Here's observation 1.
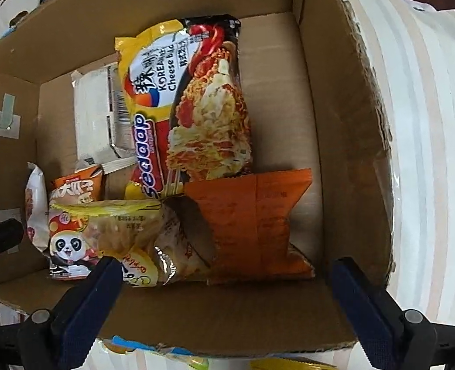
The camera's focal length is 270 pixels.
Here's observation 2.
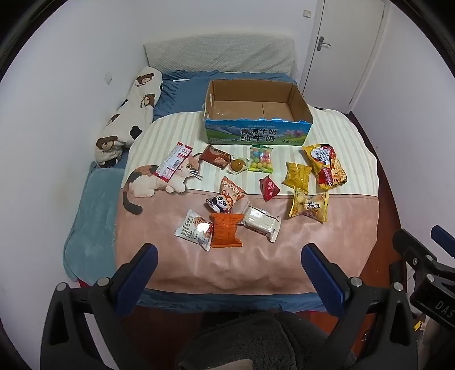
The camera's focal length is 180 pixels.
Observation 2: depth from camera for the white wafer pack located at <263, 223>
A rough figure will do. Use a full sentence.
The z-distance from the camera to the white wafer pack located at <263, 223> is 458 mm.
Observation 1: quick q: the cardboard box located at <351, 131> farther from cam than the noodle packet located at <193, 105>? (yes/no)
no
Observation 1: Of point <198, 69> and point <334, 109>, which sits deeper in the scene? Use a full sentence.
Ranking point <198, 69> and point <334, 109> by depth, the farther comes out as point <198, 69>.
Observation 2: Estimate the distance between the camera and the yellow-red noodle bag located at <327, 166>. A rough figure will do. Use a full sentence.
The yellow-red noodle bag located at <327, 166> sits 479 mm from the camera.
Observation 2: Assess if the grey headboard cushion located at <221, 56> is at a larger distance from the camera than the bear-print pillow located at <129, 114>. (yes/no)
yes
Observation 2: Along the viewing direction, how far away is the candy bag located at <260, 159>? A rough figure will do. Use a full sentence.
The candy bag located at <260, 159> appears at a camera distance of 537 mm.
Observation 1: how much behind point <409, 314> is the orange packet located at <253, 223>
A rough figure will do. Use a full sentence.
The additional distance from the camera to the orange packet located at <253, 223>, beyond point <409, 314>, is 123 mm.
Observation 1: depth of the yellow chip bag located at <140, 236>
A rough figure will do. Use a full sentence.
The estimated depth of the yellow chip bag located at <140, 236> from the camera is 189 mm.
